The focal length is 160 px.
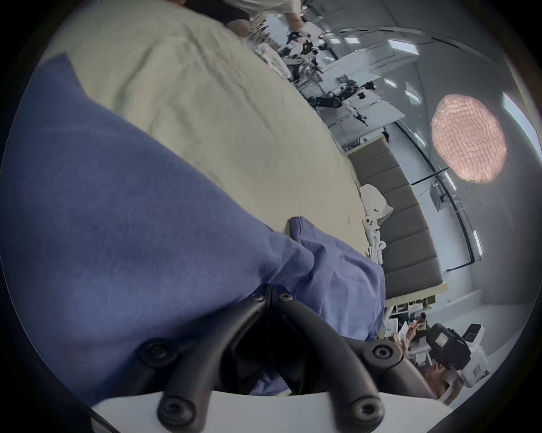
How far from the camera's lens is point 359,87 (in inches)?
67.67

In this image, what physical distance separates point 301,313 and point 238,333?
0.03m

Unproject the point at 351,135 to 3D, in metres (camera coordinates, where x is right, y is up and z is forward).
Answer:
(1.482, 1.525, 2.492)

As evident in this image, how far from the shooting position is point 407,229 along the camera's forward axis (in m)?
0.69

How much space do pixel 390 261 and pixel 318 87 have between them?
4.22m

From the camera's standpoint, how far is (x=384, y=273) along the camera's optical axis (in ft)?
2.33

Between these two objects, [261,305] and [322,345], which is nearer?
[322,345]

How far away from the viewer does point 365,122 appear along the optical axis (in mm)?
2086

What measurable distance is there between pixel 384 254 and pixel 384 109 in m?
3.06

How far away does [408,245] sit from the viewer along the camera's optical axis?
2.190 feet

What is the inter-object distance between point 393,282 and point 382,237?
0.895ft

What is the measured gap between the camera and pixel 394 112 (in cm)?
189.8

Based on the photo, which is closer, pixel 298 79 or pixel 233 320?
pixel 233 320

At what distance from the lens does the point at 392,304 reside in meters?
0.61

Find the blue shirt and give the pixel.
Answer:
(118, 219)

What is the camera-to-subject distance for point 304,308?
0.07 metres

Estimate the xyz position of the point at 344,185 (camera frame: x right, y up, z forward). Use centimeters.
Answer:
(25.7, 11.2, 51.5)

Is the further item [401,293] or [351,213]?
[401,293]
